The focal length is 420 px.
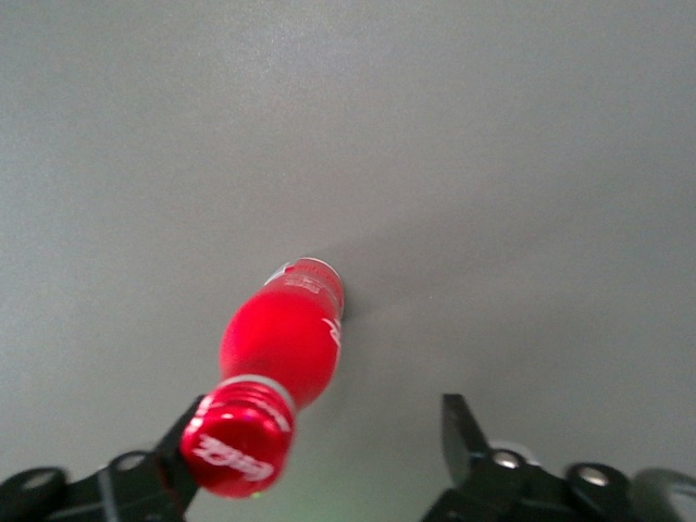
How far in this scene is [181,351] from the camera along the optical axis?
0.305m

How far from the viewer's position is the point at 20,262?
29.5 centimetres

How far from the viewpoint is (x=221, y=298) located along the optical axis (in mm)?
299

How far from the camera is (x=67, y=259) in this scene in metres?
0.295

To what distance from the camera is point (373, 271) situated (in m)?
0.296

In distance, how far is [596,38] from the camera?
0.892 ft

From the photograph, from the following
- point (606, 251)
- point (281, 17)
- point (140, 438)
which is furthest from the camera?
point (140, 438)

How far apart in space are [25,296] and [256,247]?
17.2cm

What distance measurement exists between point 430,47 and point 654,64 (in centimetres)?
14.9

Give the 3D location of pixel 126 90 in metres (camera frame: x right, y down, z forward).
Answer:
(-0.151, -0.114, 0.277)

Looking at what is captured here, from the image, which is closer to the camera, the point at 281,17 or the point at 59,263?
the point at 281,17

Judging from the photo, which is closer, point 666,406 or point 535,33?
point 535,33

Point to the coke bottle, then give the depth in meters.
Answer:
(286, 346), 0.145 meters

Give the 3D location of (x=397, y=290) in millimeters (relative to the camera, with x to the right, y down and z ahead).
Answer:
(31, 21, 298)

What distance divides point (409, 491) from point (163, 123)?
1.059 feet

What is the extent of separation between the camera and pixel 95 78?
0.276m

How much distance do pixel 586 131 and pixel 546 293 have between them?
0.114 metres

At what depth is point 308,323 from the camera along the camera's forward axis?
0.522ft
